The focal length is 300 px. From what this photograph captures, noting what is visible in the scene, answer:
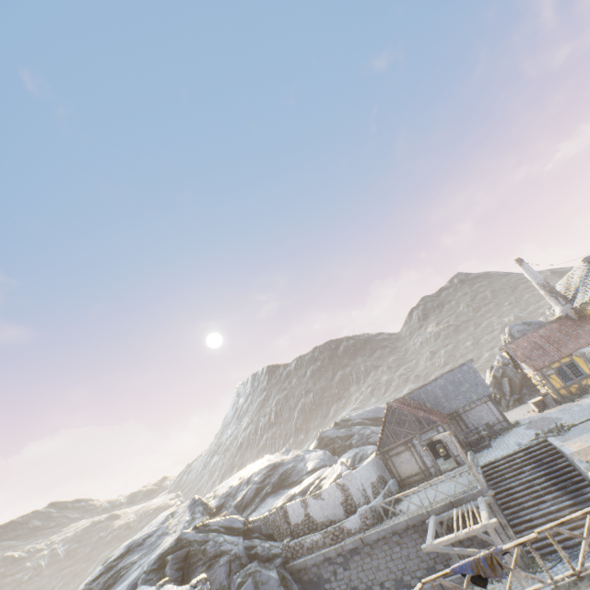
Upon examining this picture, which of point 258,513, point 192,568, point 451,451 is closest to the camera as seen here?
point 192,568

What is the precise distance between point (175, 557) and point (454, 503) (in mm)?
18097

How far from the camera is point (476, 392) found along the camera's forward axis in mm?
26266

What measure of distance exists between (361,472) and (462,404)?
1152 cm

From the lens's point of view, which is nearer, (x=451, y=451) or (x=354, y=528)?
(x=354, y=528)

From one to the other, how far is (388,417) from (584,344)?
17.1 metres

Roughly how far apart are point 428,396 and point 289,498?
16095 mm

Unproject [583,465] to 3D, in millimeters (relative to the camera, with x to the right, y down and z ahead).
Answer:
(13481, 7959, 13805)

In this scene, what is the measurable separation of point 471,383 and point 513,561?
849 inches

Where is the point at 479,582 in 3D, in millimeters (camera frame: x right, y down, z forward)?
(5145, 7993, 8211)

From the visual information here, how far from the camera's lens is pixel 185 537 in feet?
68.1

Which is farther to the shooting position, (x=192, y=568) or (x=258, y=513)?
(x=258, y=513)

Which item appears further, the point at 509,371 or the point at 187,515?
the point at 509,371

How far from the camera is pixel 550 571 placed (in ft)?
43.6

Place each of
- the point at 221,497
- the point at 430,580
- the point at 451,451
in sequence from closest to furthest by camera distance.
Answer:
1. the point at 430,580
2. the point at 451,451
3. the point at 221,497

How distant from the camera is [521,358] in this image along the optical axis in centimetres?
2648

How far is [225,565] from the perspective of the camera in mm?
19016

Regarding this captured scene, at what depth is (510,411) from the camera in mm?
30984

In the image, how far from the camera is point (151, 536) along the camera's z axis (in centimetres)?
2558

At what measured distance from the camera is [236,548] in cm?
1989

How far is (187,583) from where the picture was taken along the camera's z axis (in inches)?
748

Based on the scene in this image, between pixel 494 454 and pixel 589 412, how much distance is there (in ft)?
20.8

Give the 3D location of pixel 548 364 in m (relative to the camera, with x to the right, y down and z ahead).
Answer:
(21.28, 5.83, 24.72)
